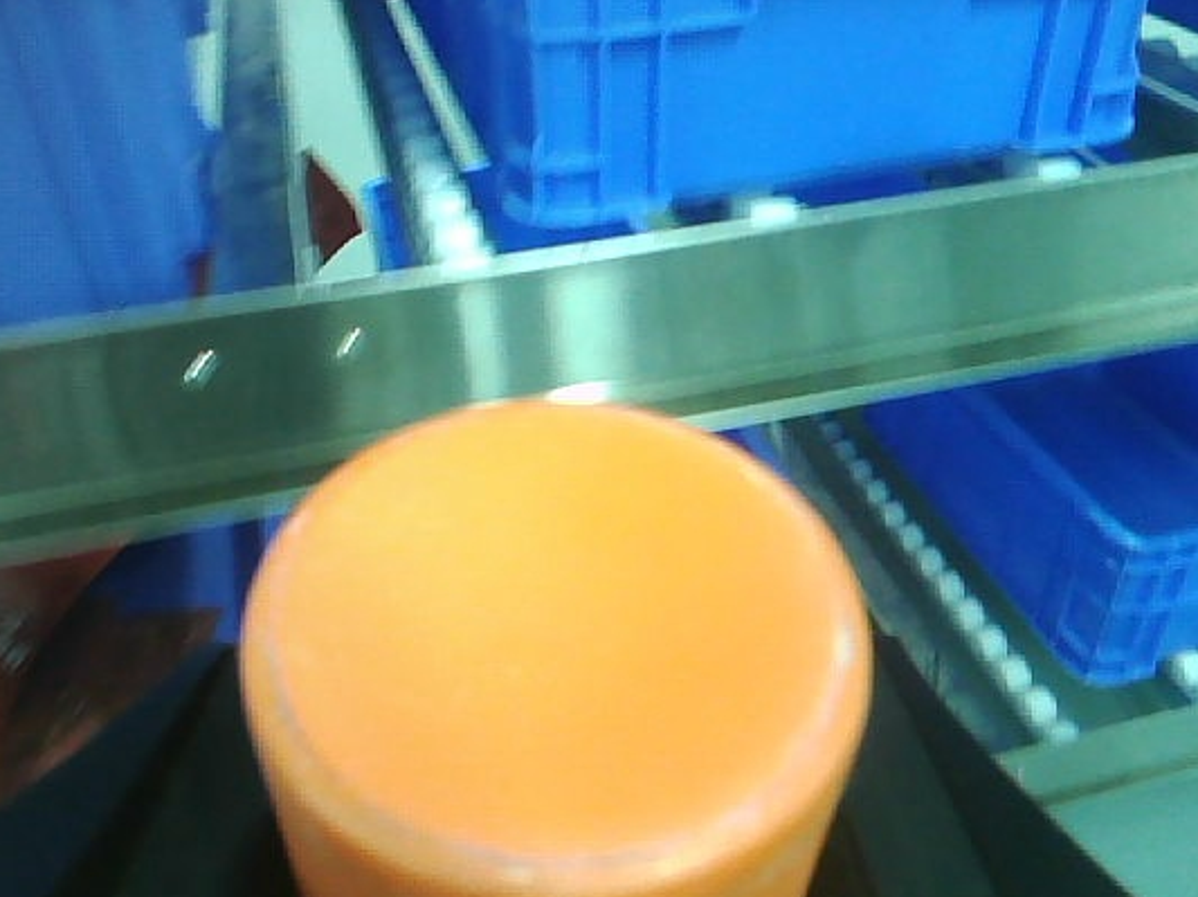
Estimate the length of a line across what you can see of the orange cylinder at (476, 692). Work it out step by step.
Physical span ≈ 4.5 cm
Opposite edges: (243, 692), (870, 692)
Apparent span = 870 - 243 = 627 px
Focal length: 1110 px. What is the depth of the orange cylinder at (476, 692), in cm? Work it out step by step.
Distance from the camera = focal length * physical span / apparent span = 1110 * 4.5 / 627 = 8.0 cm
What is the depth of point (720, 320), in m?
0.486
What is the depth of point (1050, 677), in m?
0.980
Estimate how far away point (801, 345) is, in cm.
50.3
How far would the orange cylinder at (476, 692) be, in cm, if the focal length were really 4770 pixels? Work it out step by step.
Distance from the camera = focal length * physical span / apparent span = 4770 * 4.5 / 627 = 34.2 cm
